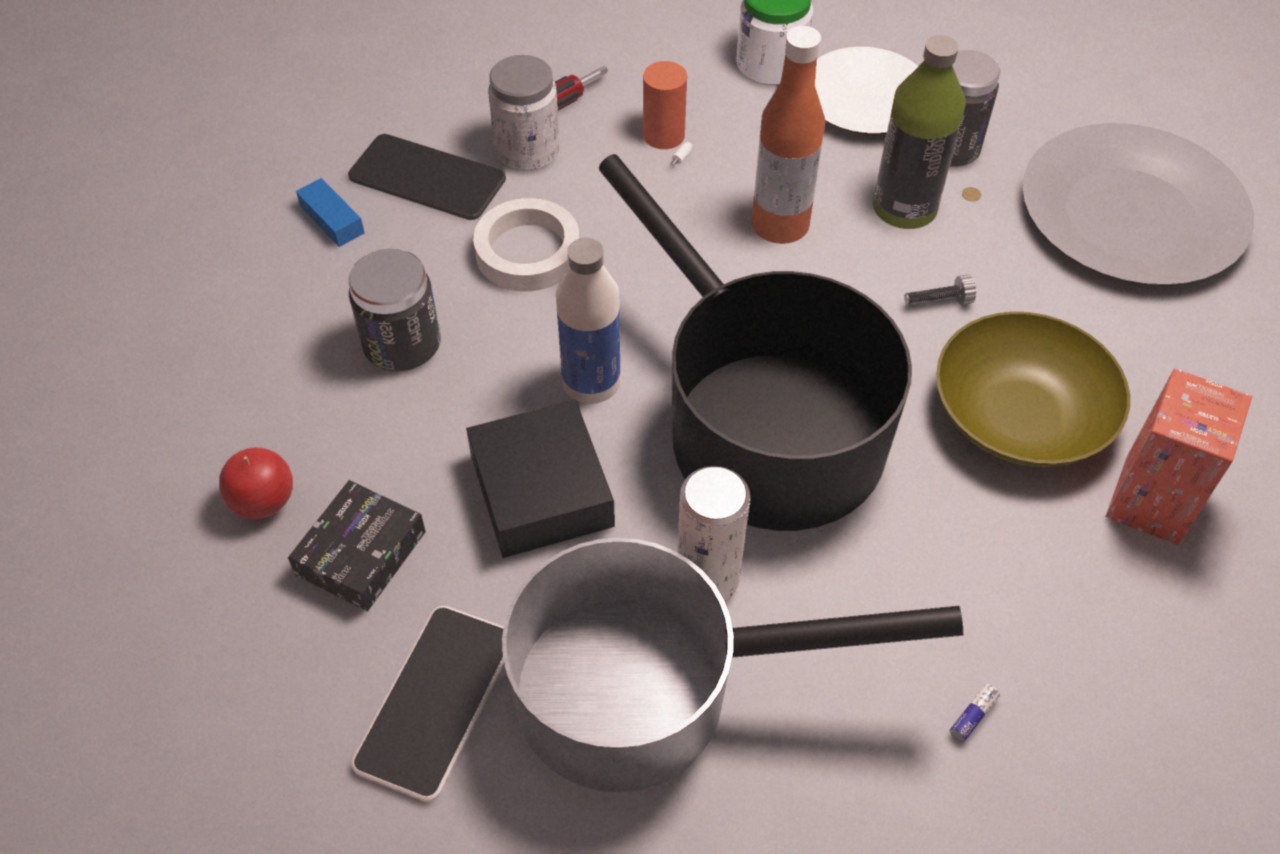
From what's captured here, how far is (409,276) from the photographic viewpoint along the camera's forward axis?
117.5cm

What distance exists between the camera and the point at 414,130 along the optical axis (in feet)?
4.690

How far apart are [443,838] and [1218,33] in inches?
49.08

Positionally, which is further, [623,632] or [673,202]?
[673,202]

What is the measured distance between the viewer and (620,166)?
1.192 m

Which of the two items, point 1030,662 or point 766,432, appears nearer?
point 1030,662

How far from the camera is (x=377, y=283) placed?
3.838 feet

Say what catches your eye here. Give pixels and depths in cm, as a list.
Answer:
- jar (394, 309): 116.3 cm
- bolt (958, 291): 127.2 cm

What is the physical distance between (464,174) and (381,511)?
43.2 centimetres

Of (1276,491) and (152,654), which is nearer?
(152,654)

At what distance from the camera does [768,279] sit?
115.9 cm

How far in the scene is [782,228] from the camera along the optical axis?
4.312ft

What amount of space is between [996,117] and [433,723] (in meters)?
0.898

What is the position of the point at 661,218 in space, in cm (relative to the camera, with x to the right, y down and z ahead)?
(1.9, -18.6, 117.1)

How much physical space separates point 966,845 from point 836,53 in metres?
0.882

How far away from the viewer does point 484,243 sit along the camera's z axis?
1299 millimetres

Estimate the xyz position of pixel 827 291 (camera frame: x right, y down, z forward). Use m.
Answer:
(0.165, -0.119, 1.161)

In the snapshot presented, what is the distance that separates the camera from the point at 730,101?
4.784 feet
